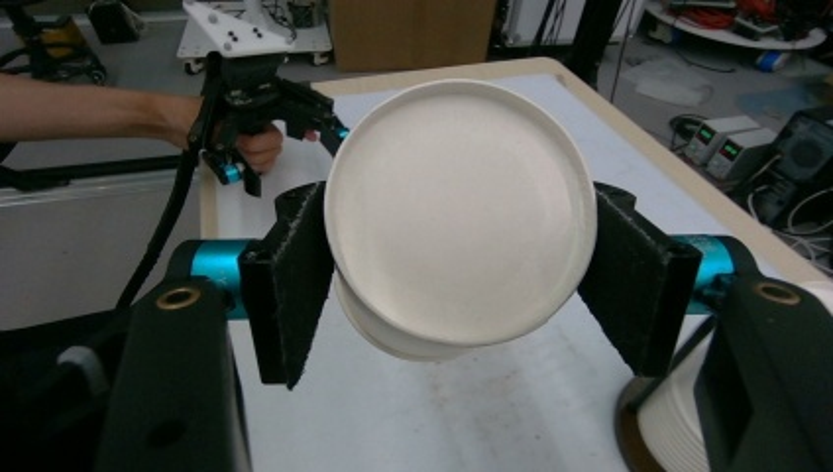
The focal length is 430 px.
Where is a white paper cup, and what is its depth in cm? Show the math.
Pixel: (460, 195)
Endpoints: (438, 83), (483, 345)
Apparent size = √((483 − 438)² + (345 − 83)²) = 266 px
Actual size ≈ 5.9 cm
Distance = focal length × actual size ÷ apparent size = 430 × 5.9 ÷ 266 = 9.5 cm
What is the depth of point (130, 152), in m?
1.56
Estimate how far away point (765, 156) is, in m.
1.41
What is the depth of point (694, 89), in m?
2.17
